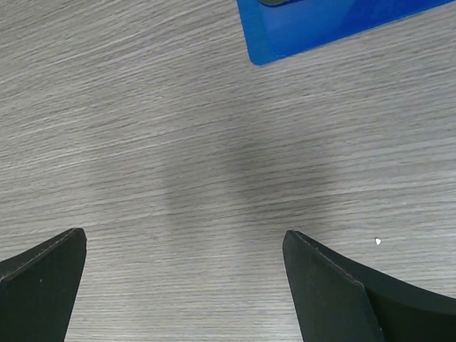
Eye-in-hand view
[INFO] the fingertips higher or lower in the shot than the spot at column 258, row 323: Higher
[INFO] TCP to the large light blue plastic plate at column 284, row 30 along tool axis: 4 inches
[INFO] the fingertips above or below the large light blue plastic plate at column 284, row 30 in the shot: Below
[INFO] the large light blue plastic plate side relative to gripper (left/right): Right
